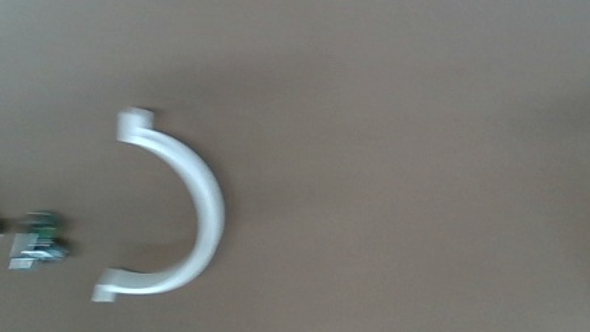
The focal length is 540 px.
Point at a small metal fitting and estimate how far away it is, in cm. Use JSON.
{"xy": [36, 245], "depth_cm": 50.7}
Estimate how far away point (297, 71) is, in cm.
45.1
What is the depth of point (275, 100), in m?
0.461
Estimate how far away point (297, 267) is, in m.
0.513
